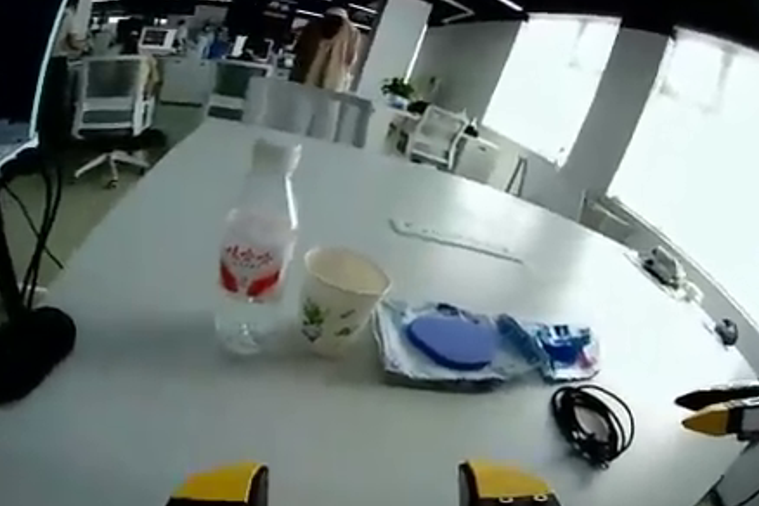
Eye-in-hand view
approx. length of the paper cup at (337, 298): 9.3 cm
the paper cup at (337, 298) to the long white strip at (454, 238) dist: 45.1 cm
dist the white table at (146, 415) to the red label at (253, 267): 13.2 cm
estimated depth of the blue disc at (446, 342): 37.9 cm
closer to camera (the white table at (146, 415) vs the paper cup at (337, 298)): the white table
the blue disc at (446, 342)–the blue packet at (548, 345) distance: 14.9 cm
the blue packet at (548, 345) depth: 41.6 cm
